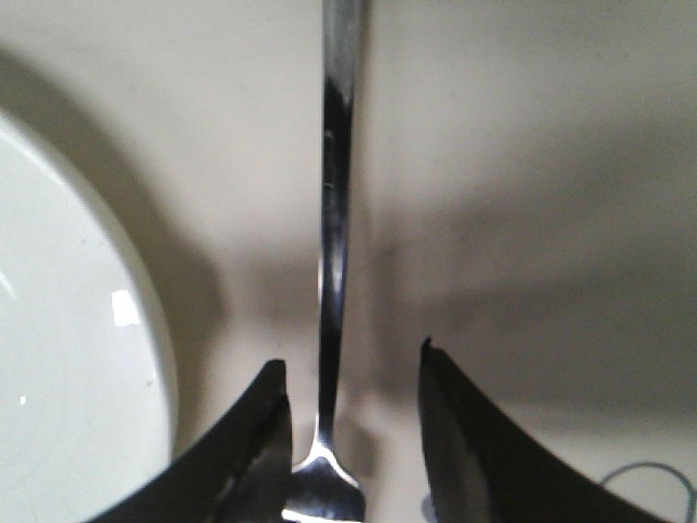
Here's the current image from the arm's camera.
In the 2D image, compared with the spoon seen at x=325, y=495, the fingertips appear higher.
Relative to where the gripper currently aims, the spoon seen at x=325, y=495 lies 1 cm left and 4 cm down.
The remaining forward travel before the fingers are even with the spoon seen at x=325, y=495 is 1 cm.
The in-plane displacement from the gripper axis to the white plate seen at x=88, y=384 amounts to 8 cm left and 2 cm down.
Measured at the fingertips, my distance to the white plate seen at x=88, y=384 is 9 cm.
